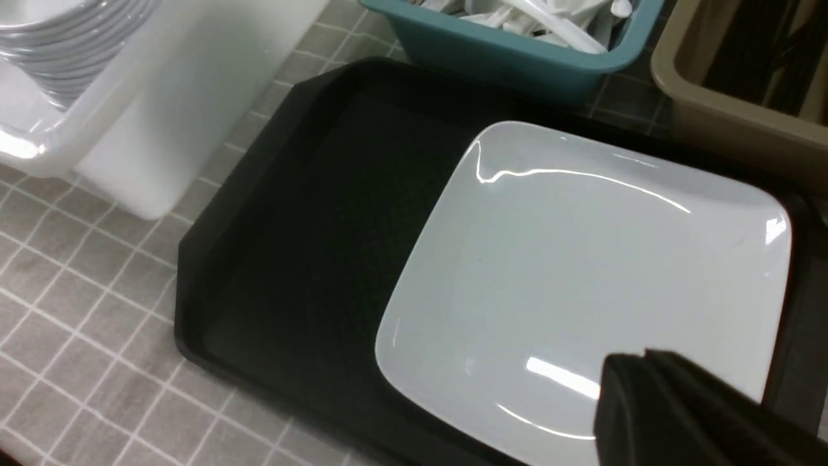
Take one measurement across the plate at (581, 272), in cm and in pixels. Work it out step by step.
Real span ≈ 24.9 cm
Opposite edges: (409, 258), (771, 362)
Span in the image = √((771 − 409)² + (362 − 258)²) = 377 px
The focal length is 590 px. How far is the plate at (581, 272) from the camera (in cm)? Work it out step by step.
Distance from the camera = focal length × real span ÷ span in the image = 590 × 24.9 ÷ 377 = 39.0 cm
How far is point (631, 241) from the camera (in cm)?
43.2
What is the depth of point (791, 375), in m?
0.368
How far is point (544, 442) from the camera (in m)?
0.374
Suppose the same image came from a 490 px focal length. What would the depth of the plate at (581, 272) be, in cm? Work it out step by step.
Distance from the camera = focal length × real span ÷ span in the image = 490 × 24.9 ÷ 377 = 32.4 cm
